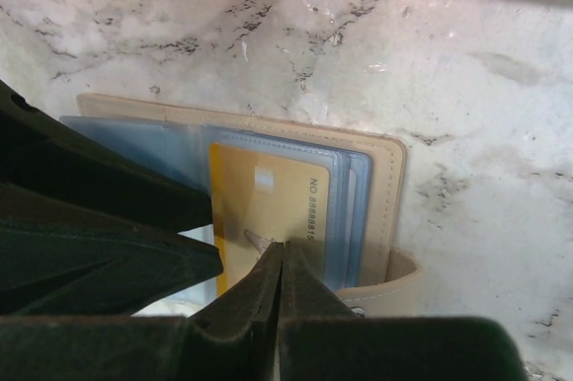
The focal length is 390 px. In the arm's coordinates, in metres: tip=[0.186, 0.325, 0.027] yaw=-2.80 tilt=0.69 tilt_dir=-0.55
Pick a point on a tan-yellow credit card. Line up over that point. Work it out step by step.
Tan-yellow credit card: pixel (269, 198)
Spot straight below the gripper: (303, 237)
Offset right in the picture ≈ -0.008 m
Offset up in the picture ≈ 0.020 m
Picture right, in the arm's axes = (cos(yaw), sin(yaw)) = (cos(-2.80), sin(-2.80)) = (-0.942, -0.335)
Picture up, in the arm's axes = (-sin(yaw), cos(yaw)) = (0.335, -0.942)
Move = offset right × picture right + offset up × picture up = -0.008 × (-0.942, -0.335) + 0.020 × (0.335, -0.942) = (0.014, -0.016) m
Target = tip + move = (0.186, 0.325) + (0.014, -0.016) = (0.200, 0.309) m
Distance to move = √(0.014² + (-0.016)²) = 0.021 m
Lined up to begin with (within 0.02 m)? 0.021 ≥ 0.02, so no
